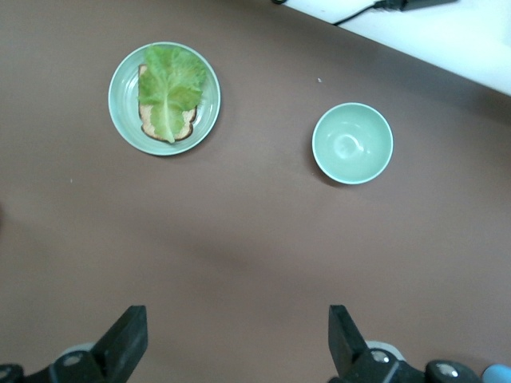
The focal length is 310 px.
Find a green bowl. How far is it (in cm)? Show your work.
Position in the image: (353, 144)
Endpoints: (315, 161), (389, 125)
Apparent span = √((389 − 315)² + (161 − 125)²) = 82 px
Physical span ≈ 13.5 cm
Distance from the camera = focal length × physical span / apparent span = 310 × 13.5 / 82 = 51.0 cm
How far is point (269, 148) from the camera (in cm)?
56.7
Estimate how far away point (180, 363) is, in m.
0.58
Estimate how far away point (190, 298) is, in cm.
57.6
